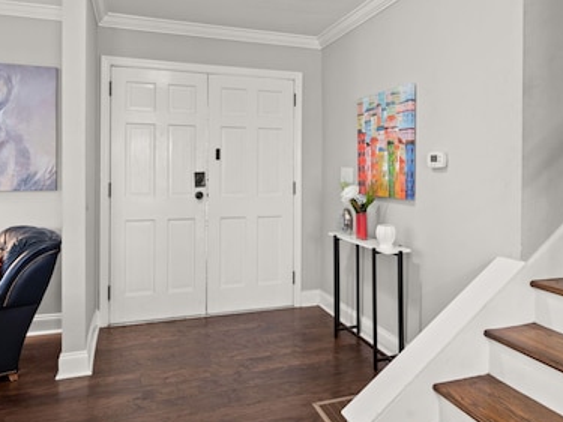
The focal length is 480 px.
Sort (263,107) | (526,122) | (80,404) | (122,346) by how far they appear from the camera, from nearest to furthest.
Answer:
(526,122), (80,404), (122,346), (263,107)

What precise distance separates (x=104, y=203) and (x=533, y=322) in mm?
3071

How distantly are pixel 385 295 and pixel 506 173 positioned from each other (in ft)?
4.69

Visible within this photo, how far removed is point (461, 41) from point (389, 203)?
1.18 meters

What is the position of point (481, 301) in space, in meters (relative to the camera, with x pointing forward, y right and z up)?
(2.01, 0.85, -0.38)

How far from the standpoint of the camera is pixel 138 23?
3773 millimetres

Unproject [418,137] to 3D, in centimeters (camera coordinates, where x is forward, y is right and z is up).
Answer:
(290, 85, 46)

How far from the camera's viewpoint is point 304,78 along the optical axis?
167 inches

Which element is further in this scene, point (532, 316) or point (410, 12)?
point (410, 12)

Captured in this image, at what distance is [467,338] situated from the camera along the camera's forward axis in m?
1.95

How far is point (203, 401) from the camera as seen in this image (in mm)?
2634

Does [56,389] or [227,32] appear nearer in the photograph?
[56,389]

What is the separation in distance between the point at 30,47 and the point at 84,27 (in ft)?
3.26

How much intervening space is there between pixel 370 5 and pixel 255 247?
2167 mm

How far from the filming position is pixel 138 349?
3.39 meters

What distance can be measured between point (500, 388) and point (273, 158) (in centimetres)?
276

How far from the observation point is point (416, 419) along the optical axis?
1918mm

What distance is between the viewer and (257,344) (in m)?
3.44

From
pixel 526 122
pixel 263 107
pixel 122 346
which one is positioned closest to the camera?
pixel 526 122

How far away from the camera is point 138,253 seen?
3.93 m

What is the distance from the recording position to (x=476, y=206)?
2401 mm

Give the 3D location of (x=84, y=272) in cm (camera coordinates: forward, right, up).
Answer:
(302, -119, -37)
